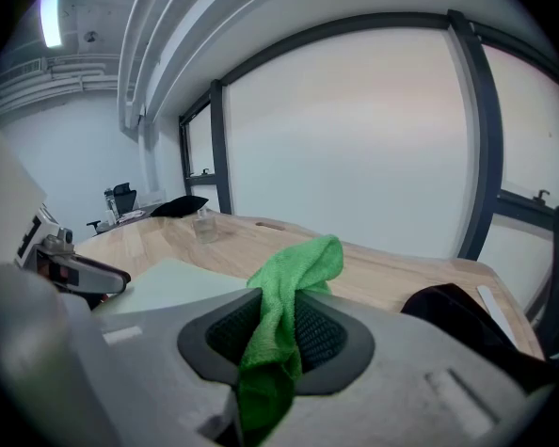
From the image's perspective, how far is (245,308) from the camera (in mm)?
82

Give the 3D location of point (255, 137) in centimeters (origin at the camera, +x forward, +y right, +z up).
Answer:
(87.8, -16.5, 58.8)

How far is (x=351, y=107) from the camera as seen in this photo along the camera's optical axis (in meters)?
0.494

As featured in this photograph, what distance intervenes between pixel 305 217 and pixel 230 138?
891 mm

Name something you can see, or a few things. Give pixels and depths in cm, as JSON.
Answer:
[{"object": "cloth", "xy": [287, 283], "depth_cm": 10.0}]

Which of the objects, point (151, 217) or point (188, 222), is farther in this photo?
point (151, 217)

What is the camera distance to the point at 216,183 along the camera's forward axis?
117.8 cm

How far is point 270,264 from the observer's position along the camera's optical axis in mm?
111

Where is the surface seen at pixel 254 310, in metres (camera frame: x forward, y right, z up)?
(0.093, -0.018, -0.063)

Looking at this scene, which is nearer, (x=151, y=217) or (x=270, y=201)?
(x=151, y=217)

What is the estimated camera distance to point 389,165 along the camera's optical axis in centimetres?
49.3

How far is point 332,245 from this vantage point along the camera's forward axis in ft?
0.364

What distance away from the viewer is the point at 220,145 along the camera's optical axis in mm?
1055

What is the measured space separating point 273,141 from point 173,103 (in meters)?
1.336

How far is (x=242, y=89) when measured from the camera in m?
0.792

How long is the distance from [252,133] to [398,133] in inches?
33.77

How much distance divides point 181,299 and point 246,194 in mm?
1042

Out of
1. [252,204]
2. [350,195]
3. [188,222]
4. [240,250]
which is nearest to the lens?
[240,250]
